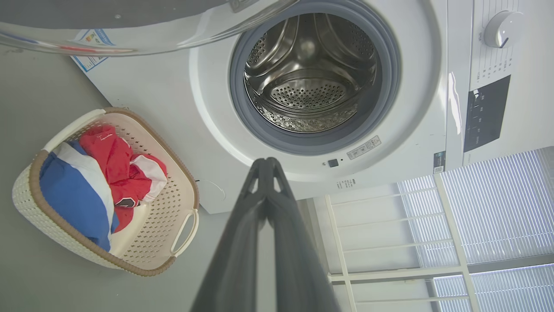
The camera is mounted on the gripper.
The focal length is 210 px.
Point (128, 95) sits 48 centimetres from the camera.
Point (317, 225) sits 203 centimetres from the camera.
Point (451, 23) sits 34 centimetres from the camera.
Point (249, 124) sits 51 centimetres from the camera.
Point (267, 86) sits 85 centimetres from the camera.
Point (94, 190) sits 34 centimetres from the camera.
